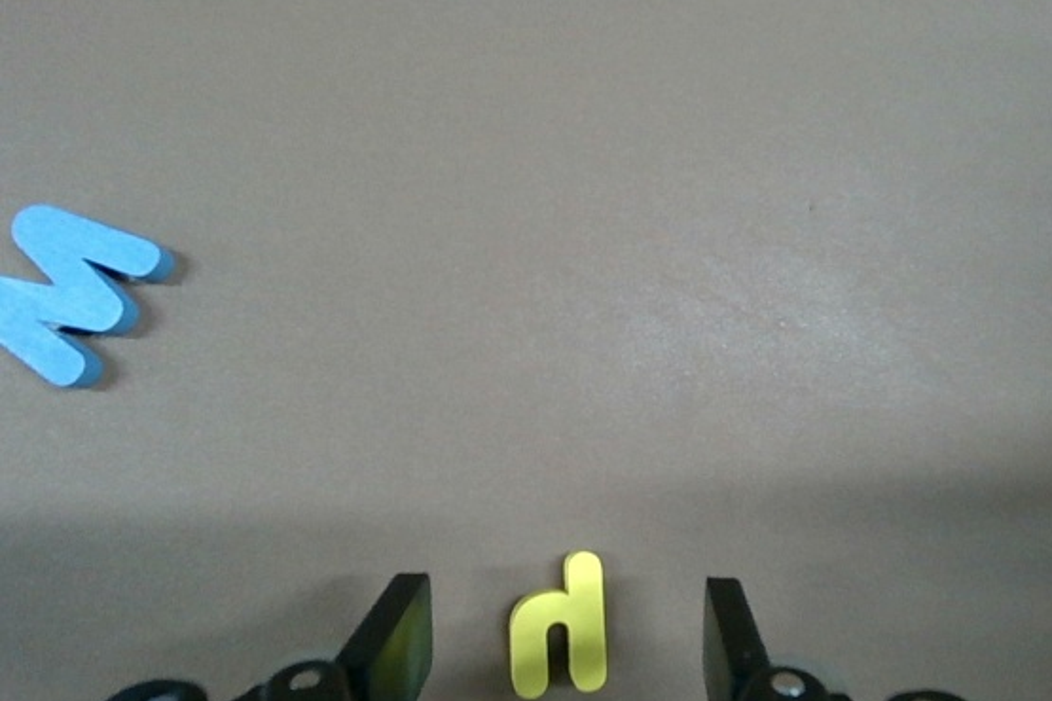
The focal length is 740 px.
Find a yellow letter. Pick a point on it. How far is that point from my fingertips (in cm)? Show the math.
Where the fingertips would meet: pixel (566, 632), depth ≈ 16.4 cm
Yellow letter: pixel (575, 607), depth ≈ 17.8 cm
Ahead = object depth − fingertip depth = 17.8 − 16.4 = 1.4 cm
Right of the fingertips ≈ 0.1 cm
Down from the fingertips ≈ -0.1 cm
Total distance = √(ahead² + right² + down²) = √(1.4² + 0.1² + (-0.1)²) = 1.4 cm
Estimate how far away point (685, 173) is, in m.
0.206
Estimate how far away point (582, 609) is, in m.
0.179
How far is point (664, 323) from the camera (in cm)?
20.0
